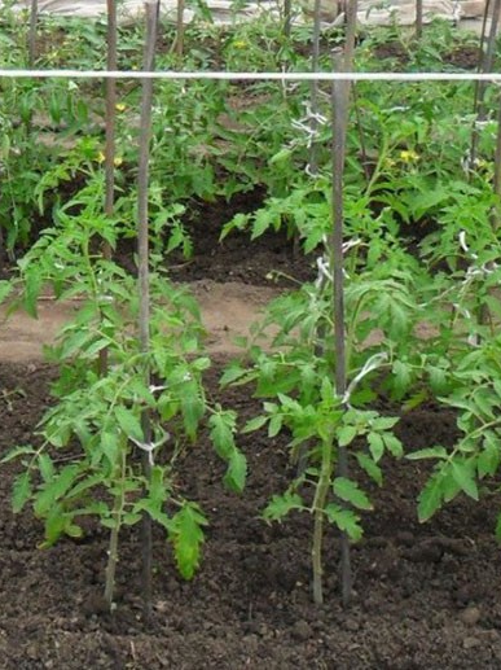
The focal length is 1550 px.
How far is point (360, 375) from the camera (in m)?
3.438
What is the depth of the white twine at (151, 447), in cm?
344.5
